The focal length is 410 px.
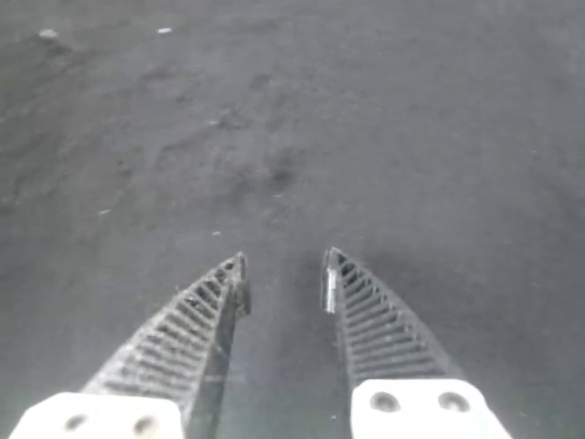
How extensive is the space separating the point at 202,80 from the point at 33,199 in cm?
7.6

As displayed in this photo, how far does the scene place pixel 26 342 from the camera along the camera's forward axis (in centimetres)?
14.4

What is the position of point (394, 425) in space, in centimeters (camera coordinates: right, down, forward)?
(1.8, 3.6, 7.1)

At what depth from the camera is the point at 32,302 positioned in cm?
14.6

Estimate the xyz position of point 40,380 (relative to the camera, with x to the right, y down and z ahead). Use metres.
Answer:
(-0.084, 0.057, 0.141)

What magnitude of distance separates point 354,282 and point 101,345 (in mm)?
91

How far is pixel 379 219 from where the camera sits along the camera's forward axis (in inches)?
6.00

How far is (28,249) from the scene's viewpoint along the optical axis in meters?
0.149

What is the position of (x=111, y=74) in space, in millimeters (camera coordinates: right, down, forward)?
(-68, -53, 161)

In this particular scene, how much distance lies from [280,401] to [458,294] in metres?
0.072

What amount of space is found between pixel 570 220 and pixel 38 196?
19.5 cm

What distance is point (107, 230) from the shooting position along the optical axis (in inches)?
5.92

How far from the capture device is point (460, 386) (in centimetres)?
7.9

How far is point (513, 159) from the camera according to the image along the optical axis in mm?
157

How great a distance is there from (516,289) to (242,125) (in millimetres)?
116

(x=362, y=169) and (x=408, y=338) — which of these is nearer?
(x=408, y=338)

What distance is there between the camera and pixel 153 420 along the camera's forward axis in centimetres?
7.3

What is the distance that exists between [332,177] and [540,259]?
0.081m

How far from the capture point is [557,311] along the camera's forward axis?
0.147m

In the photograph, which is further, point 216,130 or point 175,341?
point 216,130

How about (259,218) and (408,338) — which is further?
(259,218)
